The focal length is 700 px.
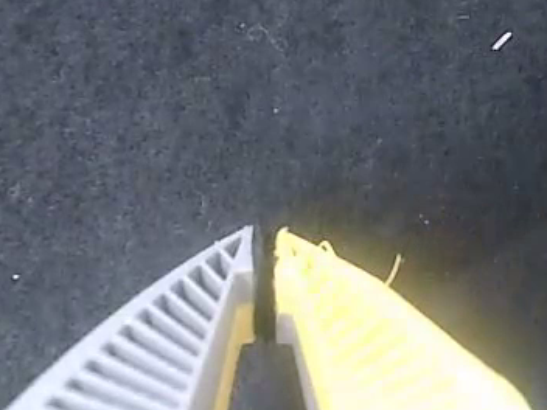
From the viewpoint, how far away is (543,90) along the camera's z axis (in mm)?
129

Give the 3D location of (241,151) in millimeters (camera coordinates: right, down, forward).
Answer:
(-6, -11, 139)

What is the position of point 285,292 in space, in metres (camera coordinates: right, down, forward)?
(0.002, 0.014, 0.114)

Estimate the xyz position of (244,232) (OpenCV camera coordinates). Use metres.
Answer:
(-0.005, 0.005, 0.125)

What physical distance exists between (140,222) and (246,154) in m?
0.025

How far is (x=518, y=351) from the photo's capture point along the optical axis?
0.433 feet

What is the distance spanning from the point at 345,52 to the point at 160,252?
53 millimetres

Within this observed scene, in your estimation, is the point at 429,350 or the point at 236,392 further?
the point at 236,392

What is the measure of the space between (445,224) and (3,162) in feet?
0.291

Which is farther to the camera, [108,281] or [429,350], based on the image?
[108,281]

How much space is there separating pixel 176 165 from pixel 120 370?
5.5cm

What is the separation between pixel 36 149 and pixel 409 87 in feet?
0.247

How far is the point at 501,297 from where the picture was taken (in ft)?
0.432

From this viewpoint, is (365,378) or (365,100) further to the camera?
(365,100)

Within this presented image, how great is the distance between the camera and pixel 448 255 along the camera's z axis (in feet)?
0.436

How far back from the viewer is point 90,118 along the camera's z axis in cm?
14.4

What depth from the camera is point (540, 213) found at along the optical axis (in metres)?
0.129

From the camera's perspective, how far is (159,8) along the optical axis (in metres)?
0.141

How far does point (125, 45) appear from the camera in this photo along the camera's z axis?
0.143 metres

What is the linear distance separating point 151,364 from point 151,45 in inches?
2.77

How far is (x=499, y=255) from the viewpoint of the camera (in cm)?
13.1
